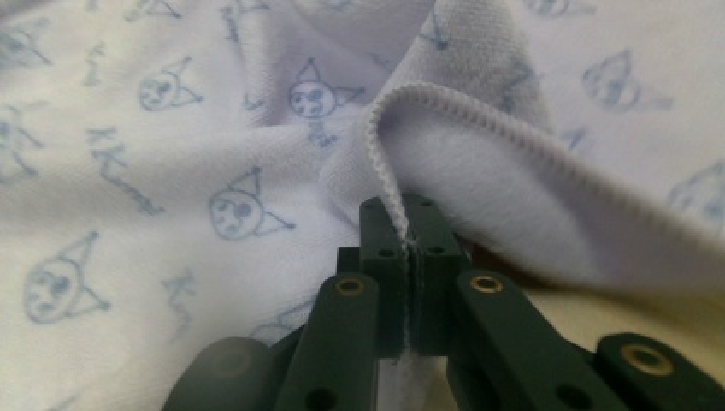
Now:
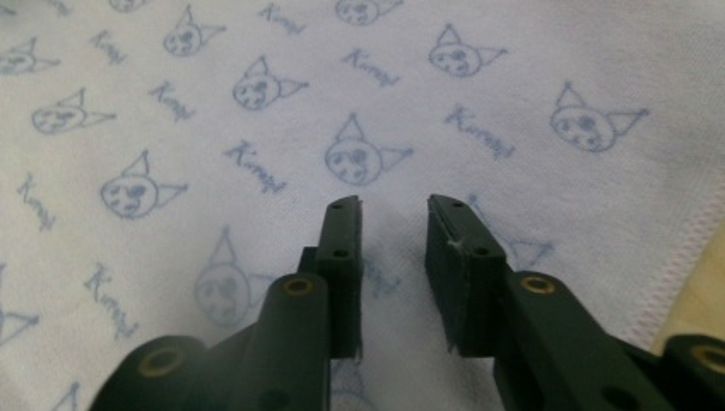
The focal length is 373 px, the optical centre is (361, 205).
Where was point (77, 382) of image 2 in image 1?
out of view
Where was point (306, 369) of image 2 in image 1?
on the gripper
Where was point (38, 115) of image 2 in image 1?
out of view
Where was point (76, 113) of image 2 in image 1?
out of view
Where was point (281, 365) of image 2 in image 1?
on the gripper
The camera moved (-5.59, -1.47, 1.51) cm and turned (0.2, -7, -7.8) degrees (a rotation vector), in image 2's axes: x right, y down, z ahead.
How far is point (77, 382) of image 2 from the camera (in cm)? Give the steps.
Same point in image 1: out of view, so can't triangulate
Estimated depth ≈ 10.3 cm
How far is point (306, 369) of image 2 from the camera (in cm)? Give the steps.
Same point in image 1: it moves with the camera, so can't triangulate
Estimated depth ≈ 5.1 cm
